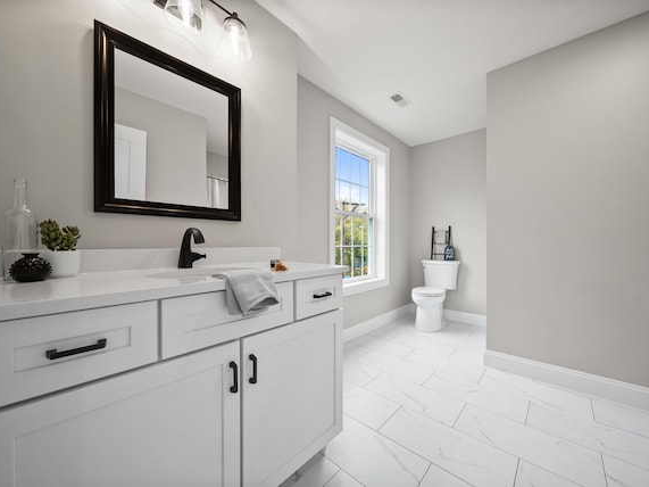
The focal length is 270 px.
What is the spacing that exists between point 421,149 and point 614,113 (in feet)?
7.42

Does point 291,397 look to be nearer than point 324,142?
Yes

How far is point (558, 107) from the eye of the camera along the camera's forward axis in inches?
76.5

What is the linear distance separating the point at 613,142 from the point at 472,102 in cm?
134

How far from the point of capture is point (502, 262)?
2.20 meters

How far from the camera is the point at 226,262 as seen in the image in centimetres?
148

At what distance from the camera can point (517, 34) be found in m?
1.84

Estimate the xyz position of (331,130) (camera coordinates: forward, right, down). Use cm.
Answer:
(262, 7, -112)

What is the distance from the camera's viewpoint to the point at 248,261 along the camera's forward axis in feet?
5.16

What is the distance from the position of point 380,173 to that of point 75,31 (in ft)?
9.74

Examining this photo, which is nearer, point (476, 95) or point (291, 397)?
point (291, 397)

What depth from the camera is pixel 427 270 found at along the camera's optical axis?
3600 millimetres

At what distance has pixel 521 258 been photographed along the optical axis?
83.3 inches

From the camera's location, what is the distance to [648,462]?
1.24 metres

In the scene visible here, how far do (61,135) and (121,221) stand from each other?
36cm

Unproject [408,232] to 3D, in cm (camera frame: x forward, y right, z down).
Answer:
(397, 128, -16)

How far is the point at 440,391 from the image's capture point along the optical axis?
6.14 feet

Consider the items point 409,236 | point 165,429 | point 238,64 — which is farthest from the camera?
point 409,236

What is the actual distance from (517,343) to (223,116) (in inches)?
107

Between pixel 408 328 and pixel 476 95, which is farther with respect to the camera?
pixel 408 328

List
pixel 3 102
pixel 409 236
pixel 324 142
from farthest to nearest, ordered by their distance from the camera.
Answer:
pixel 409 236 > pixel 324 142 > pixel 3 102

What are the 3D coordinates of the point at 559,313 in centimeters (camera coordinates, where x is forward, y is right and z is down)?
(195, 178, 53)

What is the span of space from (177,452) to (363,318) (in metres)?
2.44
